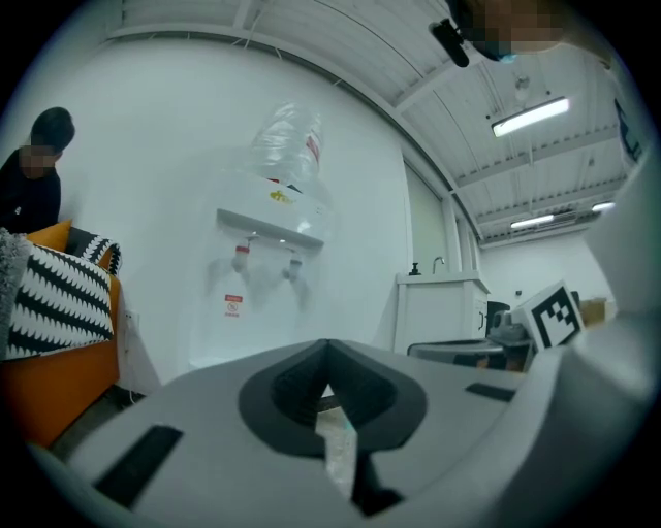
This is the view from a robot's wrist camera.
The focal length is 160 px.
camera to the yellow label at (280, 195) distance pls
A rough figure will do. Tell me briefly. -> 32 centimeters or so.
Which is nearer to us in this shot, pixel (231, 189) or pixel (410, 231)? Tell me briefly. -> Pixel (231, 189), by the look of it.
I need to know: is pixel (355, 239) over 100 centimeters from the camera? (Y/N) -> N
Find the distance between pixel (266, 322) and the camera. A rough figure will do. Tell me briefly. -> The camera is 31 centimeters from pixel (266, 322).
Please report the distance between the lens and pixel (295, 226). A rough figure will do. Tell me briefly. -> I'd say 34 centimeters.
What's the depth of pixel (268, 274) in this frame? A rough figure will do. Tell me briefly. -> Somewhere near 32 centimeters.
